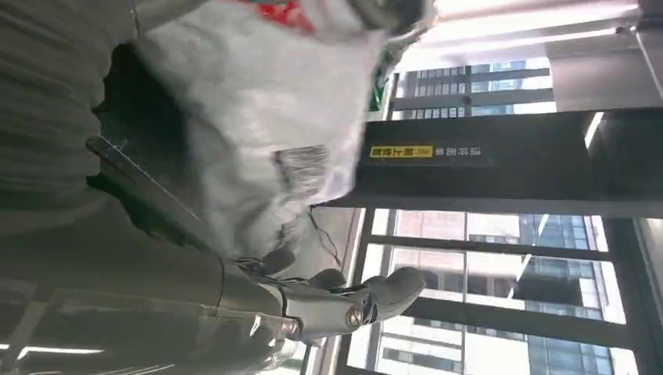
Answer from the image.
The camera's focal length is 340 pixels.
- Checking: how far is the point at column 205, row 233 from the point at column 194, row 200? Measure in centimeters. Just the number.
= 4
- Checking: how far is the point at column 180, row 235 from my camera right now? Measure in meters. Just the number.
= 0.36
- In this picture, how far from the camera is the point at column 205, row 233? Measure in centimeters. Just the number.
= 38
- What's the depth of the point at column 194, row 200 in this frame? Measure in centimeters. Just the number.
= 36
